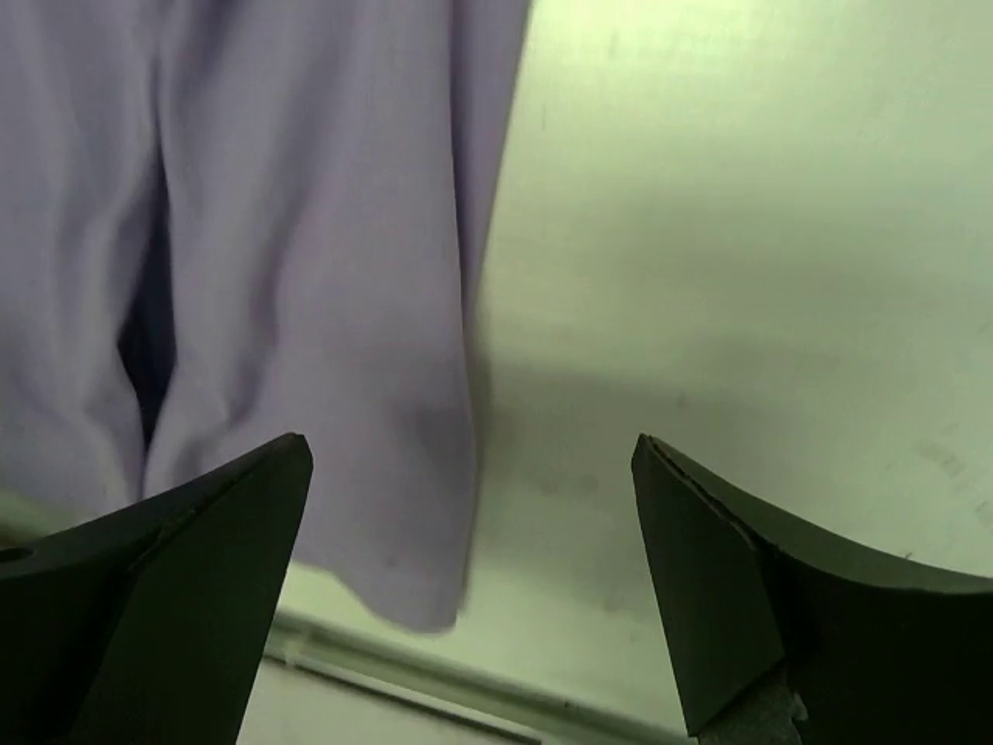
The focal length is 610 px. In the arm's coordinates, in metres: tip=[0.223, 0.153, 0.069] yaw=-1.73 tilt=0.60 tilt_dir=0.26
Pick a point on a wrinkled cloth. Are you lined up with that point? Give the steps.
Wrinkled cloth: pixel (312, 143)
Going straight down, the gripper lands at: (522, 377)
Offset right in the image ≈ -0.067 m
Offset up in the image ≈ 0.071 m
Image right, in the arm's axes = (cos(yaw), sin(yaw)) = (cos(-1.73), sin(-1.73)) = (-0.159, -0.987)
Image up, in the arm's axes = (-sin(yaw), cos(yaw)) = (0.987, -0.159)
Move = offset right · image right + offset up · image up = -0.067 · (-0.159, -0.987) + 0.071 · (0.987, -0.159) = (0.081, 0.055) m
New position = tip + move = (0.223, 0.153) + (0.081, 0.055) = (0.304, 0.208) m
Length of the move = √(0.081² + 0.055²) = 0.098 m
Lined up (within 0.02 m)? 0.098 ≥ 0.02, so no
